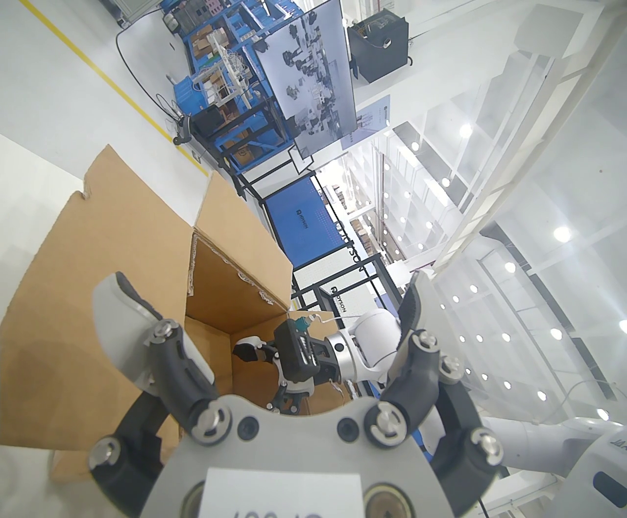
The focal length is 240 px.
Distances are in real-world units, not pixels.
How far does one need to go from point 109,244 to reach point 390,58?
3.997 m

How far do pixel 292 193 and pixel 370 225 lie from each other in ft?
11.986

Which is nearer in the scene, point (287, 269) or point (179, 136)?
point (287, 269)

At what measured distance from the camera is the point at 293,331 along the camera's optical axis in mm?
277

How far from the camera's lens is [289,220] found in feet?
12.197

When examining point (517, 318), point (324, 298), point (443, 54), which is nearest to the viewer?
point (324, 298)

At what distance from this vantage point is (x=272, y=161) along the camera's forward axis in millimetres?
3401

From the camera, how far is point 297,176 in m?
3.834

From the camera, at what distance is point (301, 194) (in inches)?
148.36

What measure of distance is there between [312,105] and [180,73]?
2.172m

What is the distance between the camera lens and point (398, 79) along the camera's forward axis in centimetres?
303.2

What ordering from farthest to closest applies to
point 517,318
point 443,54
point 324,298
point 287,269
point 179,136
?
1. point 517,318
2. point 443,54
3. point 179,136
4. point 324,298
5. point 287,269

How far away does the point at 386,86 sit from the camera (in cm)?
306.2

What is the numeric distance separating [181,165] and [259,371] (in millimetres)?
2153

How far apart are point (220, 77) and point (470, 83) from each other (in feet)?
11.985

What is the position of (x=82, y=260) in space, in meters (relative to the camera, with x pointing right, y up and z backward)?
(-0.149, 0.002, -0.153)

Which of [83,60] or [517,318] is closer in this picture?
[83,60]

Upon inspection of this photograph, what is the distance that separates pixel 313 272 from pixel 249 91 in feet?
7.959

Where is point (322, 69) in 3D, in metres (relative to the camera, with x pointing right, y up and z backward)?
(0.213, 1.849, -2.173)

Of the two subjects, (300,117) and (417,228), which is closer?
(300,117)

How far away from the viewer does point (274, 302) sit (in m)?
0.489

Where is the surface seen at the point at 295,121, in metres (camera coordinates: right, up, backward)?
(-0.053, 1.552, -2.545)

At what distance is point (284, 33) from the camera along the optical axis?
181.3cm
